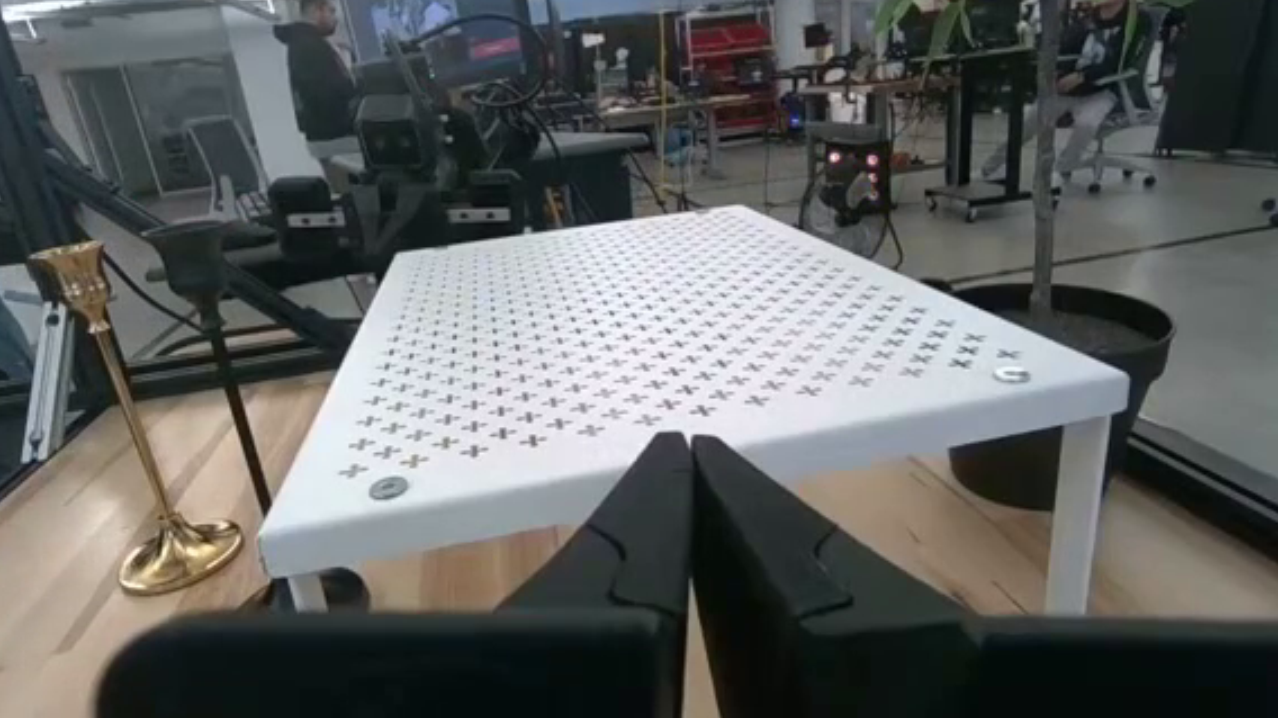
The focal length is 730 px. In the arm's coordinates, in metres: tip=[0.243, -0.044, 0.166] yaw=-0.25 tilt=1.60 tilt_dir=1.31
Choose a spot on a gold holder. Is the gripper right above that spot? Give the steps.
Gold holder: pixel (185, 552)
Where the gripper would land: below the picture
Offset right in the picture: about -0.287 m
Offset up in the picture: about 0.265 m
Picture right, in the arm's axes = (cos(yaw), sin(yaw)) = (cos(-0.25), sin(-0.25)) = (0.969, -0.247)
Picture up, in the arm's axes = (-sin(yaw), cos(yaw)) = (0.247, 0.969)
Move = offset right * picture right + offset up * picture up = -0.287 * (0.969, -0.247) + 0.265 * (0.247, 0.969) = (-0.213, 0.328) m
New position = tip + move = (0.243, -0.044) + (-0.213, 0.328) = (0.030, 0.284) m
Distance to move = sqrt((-0.213)^2 + 0.328^2) = 0.391 m
Lined up (within 0.02 m)? 0.391 >= 0.02, so no
